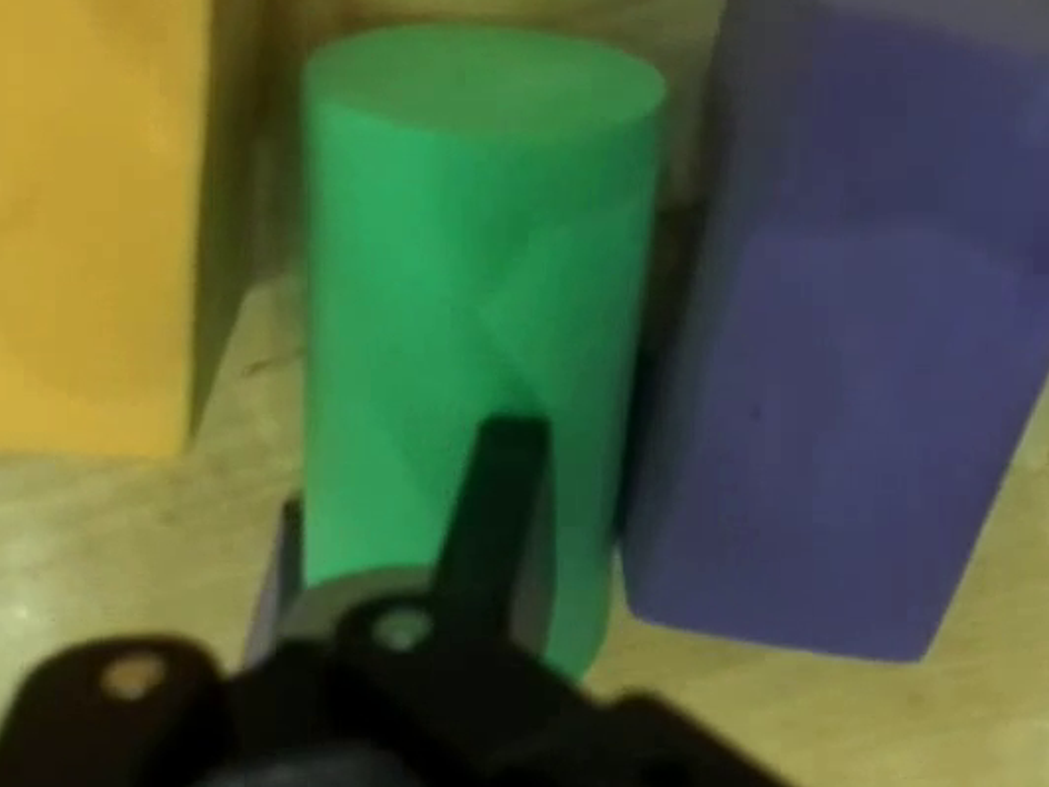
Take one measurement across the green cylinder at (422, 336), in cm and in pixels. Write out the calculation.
Actual size ≈ 3.4 cm
Edge pixels: (306, 322), (631, 363)
Apparent size = √((631 - 306)² + (363 - 322)²) = 328 px
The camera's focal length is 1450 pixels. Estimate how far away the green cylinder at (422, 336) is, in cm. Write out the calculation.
Depth = focal length × actual size / apparent size = 1450 × 3.4 / 328 = 15.0 cm
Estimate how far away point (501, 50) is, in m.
0.158
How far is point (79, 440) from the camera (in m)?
0.143
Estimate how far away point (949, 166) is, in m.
0.136
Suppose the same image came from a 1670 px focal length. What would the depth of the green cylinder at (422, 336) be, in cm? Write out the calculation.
Depth = focal length × actual size / apparent size = 1670 × 3.4 / 328 = 17.3 cm
